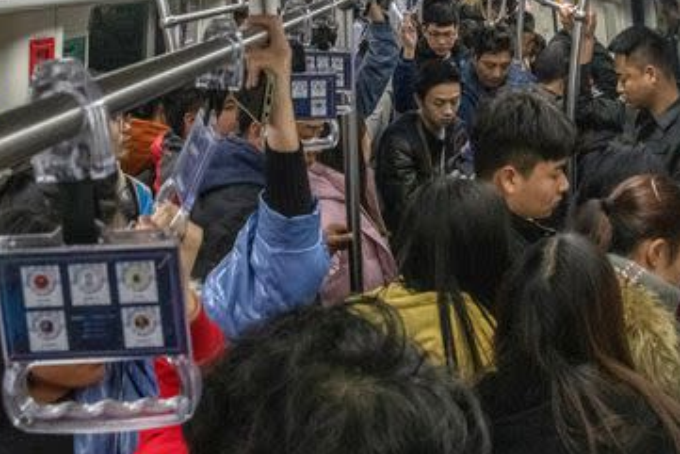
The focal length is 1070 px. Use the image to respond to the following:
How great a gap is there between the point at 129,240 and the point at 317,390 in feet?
0.94

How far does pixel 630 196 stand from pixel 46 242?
2.05m

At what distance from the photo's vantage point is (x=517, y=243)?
106 inches

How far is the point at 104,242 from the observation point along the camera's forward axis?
3.46 ft

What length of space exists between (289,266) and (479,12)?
41.1 ft

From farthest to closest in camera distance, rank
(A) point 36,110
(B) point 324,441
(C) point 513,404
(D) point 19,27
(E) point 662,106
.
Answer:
(D) point 19,27 > (E) point 662,106 > (C) point 513,404 > (B) point 324,441 > (A) point 36,110

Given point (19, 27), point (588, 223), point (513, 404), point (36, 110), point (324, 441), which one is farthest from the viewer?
point (19, 27)

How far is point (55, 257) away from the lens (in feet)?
3.38

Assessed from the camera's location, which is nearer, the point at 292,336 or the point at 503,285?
the point at 292,336

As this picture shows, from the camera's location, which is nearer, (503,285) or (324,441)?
(324,441)

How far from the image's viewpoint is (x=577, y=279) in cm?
192

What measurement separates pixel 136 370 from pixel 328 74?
1456 mm

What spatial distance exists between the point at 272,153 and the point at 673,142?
2.62 meters

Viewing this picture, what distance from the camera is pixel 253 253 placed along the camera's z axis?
92.1 inches

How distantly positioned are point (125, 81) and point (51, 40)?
4.78 m

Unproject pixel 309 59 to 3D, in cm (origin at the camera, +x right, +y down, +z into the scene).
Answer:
(-9, -49, 312)

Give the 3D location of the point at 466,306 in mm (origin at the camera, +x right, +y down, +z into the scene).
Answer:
(265, 166, 2233)

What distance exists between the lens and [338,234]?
133 inches

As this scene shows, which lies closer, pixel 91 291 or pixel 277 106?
pixel 91 291

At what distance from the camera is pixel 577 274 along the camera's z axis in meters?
1.93

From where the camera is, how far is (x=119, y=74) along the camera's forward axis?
3.92 feet

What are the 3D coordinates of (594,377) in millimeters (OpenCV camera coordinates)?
(454, 270, 1884)

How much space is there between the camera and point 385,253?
3548 mm
